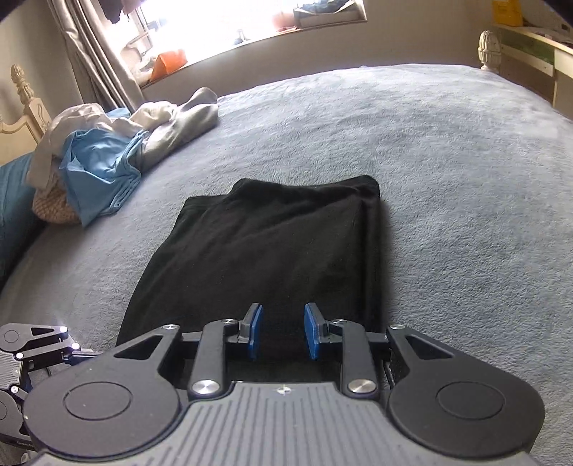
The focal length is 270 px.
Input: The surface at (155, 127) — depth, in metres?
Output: 0.574 m
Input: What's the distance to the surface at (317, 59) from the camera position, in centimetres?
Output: 109.0 cm
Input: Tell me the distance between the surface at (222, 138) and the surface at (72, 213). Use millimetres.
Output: 346 mm
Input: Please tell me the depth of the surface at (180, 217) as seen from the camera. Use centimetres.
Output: 29.4 cm
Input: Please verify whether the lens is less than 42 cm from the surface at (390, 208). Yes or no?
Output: Yes
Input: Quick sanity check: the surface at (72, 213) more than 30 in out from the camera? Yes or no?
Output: No
